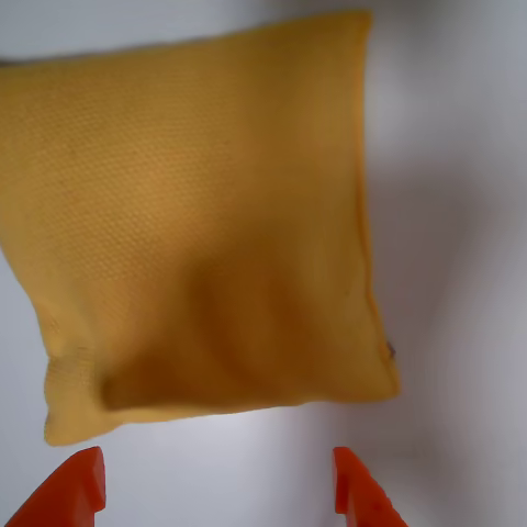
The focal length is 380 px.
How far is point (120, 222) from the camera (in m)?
0.091
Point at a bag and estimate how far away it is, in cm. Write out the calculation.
Pixel: (193, 219)
Edges: (158, 47), (210, 414)
Apparent size = √((210 - 158)² + (414 - 47)²) = 371 px
Real size ≈ 9.7 cm
Distance = focal length · real size / apparent size = 380 · 9.7 / 371 = 9.9 cm
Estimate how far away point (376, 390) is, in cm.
12.3
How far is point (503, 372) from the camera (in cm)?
13.0
